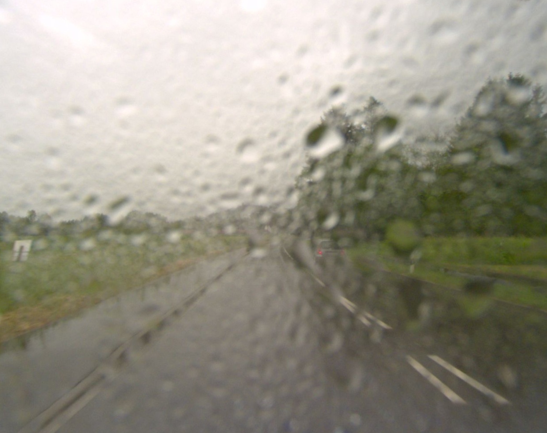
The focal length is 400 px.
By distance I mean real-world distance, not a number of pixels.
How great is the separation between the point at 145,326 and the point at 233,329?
1.57m

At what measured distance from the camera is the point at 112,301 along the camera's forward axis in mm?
9820

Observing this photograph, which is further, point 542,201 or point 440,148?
point 542,201

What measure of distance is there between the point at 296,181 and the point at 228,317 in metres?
45.5

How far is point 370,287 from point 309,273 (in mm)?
4999

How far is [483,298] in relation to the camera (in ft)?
34.5

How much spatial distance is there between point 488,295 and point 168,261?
1394 cm

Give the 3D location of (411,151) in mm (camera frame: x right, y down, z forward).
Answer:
(15915, -7307, 47991)

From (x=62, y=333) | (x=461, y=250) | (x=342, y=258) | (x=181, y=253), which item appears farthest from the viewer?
(x=461, y=250)

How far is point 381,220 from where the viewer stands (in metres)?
48.7

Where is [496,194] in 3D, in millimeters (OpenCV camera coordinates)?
(22921, -2153, 42527)

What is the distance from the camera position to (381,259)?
2259cm

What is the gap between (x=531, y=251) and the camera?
81.0ft

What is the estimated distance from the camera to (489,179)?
166ft

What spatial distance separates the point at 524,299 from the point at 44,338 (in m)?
10.2

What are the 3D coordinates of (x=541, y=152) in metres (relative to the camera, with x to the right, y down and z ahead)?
(32.34, -7.57, 50.42)

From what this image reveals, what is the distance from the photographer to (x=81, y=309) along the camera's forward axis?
866 centimetres

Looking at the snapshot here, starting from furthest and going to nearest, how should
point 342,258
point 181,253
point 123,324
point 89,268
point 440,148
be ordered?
point 440,148
point 181,253
point 342,258
point 89,268
point 123,324

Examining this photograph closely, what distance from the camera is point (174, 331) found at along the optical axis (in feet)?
21.6

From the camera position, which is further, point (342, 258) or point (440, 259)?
point (440, 259)

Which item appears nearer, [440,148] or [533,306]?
[533,306]

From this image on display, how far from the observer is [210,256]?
2673 cm

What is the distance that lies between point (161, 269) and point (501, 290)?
1247cm
